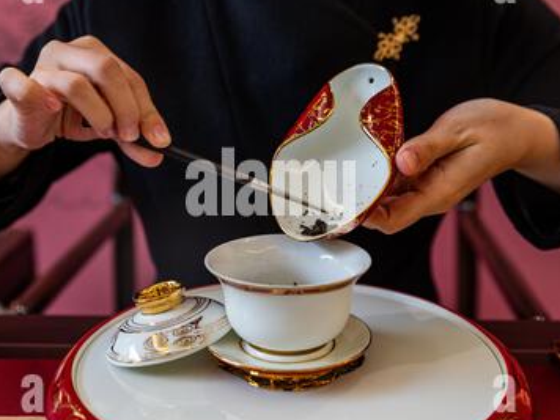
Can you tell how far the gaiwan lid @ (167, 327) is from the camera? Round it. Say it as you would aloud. Sixty-seven centimetres
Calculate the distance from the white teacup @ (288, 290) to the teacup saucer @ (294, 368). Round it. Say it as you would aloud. Six centimetres
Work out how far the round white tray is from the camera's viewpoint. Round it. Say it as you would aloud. Sixty-five centimetres
